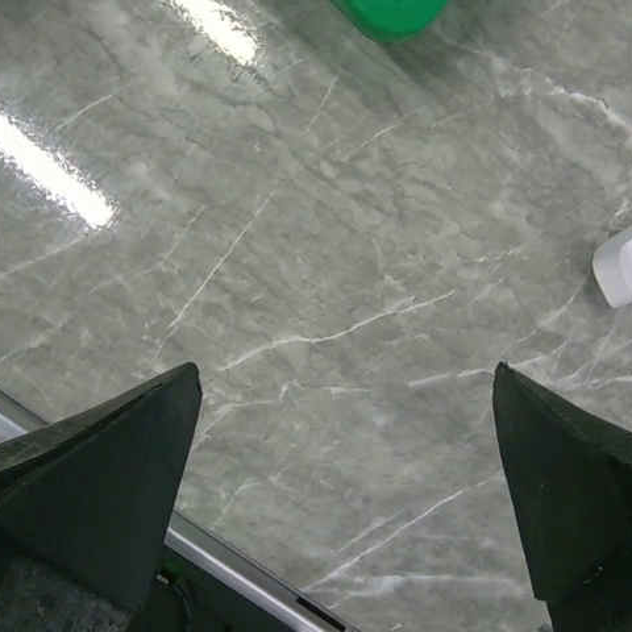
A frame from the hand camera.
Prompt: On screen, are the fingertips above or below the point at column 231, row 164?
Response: below

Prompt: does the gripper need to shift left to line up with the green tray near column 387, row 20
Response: no

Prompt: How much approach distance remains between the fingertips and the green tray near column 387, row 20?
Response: 5.0 in

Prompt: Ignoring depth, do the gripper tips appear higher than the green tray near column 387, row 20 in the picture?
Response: no

